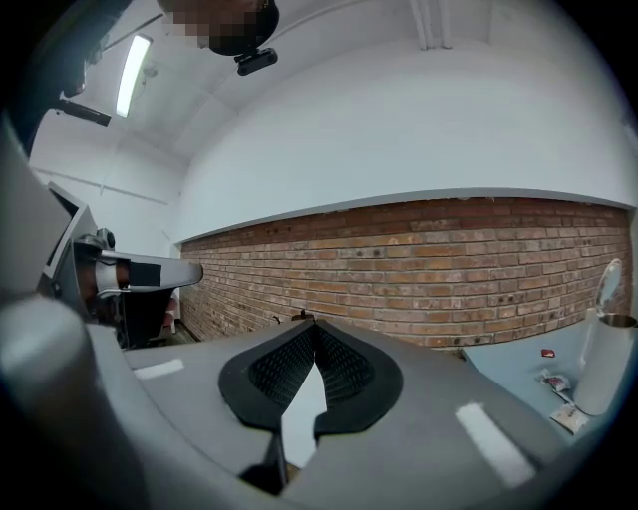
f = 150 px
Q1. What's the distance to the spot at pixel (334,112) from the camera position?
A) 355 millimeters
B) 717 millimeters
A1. B

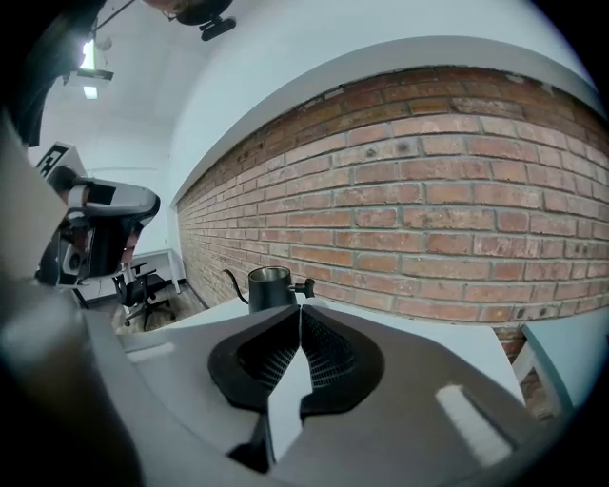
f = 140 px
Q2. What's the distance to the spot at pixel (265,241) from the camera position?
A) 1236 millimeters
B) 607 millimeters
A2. B

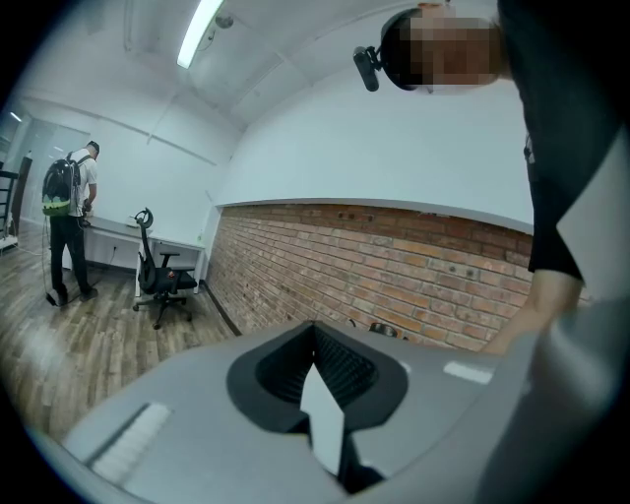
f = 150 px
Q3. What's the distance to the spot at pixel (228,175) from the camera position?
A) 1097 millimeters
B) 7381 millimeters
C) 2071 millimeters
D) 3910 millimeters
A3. C

